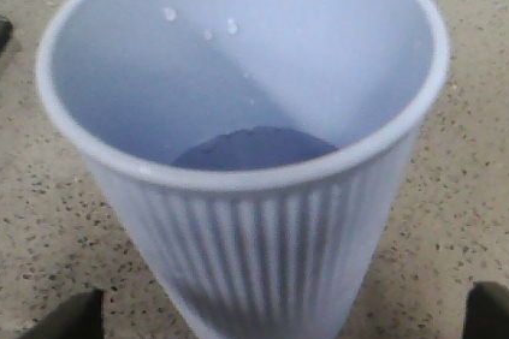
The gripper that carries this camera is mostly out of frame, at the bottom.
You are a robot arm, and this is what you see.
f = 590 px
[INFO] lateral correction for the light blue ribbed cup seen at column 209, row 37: left
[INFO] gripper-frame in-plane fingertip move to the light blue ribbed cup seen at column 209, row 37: left by 2.1cm and up by 4.9cm
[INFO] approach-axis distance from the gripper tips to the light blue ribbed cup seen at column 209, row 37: 6.1cm
